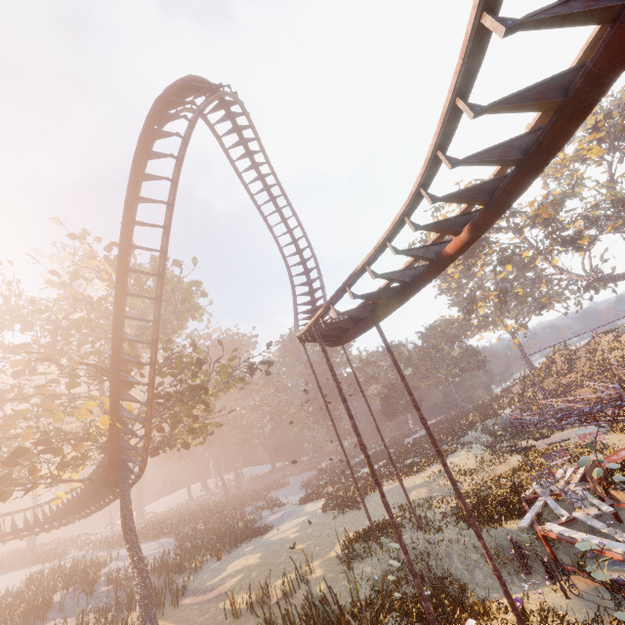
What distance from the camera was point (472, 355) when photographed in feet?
219

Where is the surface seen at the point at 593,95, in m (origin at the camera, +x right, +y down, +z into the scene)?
(3.11, -2.41, 3.46)

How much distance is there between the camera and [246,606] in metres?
14.2

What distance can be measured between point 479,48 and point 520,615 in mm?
11795

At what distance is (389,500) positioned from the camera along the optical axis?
22.0 m

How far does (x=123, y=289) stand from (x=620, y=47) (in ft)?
44.3

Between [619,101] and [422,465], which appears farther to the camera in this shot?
[619,101]

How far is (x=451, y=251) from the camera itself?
6.48m

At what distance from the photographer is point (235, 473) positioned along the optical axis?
2574 inches

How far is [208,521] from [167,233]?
36505 millimetres

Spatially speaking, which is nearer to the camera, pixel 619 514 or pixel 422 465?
pixel 619 514

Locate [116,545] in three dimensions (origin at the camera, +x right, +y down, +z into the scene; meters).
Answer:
(-21.40, 25.46, 34.16)

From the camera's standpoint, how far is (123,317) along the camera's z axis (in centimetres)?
1208

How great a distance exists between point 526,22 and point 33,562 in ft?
168

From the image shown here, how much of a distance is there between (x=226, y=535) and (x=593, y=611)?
29.4 metres

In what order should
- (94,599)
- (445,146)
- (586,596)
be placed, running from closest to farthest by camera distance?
1. (445,146)
2. (586,596)
3. (94,599)

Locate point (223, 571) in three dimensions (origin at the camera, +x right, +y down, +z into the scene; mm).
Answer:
(-5732, 16633, 20047)

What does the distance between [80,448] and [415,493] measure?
2026cm

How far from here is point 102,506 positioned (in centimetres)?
2006

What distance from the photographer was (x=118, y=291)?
11719 mm

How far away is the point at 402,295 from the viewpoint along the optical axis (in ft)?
25.5

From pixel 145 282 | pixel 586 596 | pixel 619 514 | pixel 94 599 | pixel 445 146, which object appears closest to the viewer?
pixel 445 146
